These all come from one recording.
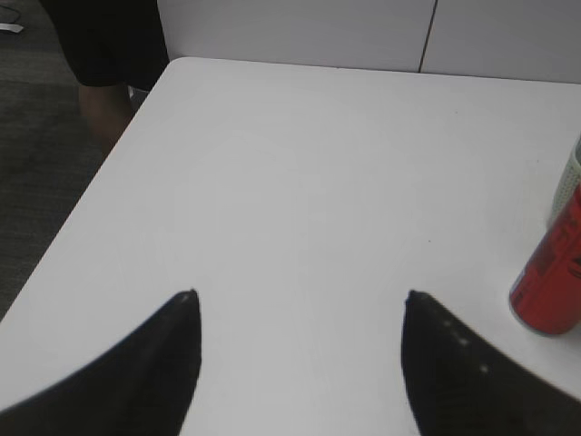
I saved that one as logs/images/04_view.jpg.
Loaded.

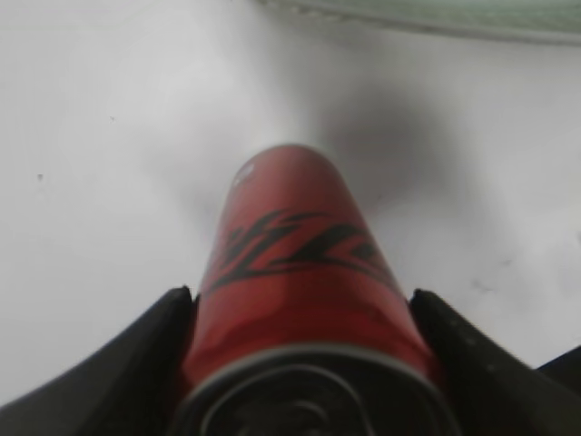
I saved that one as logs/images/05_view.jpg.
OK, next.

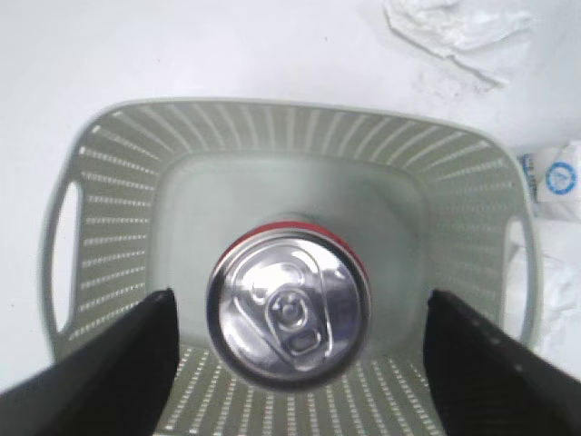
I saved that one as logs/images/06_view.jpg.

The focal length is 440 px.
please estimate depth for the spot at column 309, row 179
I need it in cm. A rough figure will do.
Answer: 29 centimetres.
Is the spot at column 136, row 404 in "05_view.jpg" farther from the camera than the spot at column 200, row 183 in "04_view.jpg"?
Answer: Nope.
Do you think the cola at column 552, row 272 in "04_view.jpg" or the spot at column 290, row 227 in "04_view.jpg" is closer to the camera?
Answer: The cola at column 552, row 272 in "04_view.jpg".
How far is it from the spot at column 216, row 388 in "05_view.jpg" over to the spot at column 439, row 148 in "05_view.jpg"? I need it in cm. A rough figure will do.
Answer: 16 centimetres.
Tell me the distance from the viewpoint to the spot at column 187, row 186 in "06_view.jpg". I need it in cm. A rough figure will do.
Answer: 29 centimetres.
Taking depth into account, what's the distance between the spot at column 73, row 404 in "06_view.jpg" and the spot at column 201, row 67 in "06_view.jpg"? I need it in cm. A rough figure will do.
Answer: 25 centimetres.
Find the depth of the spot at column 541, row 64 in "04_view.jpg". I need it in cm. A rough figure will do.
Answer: 65 centimetres.
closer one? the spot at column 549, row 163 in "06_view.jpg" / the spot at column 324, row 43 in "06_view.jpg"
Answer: The spot at column 549, row 163 in "06_view.jpg".
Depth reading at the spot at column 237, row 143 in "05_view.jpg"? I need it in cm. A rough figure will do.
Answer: 20 centimetres.
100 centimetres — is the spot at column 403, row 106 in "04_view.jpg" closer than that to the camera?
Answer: Yep.
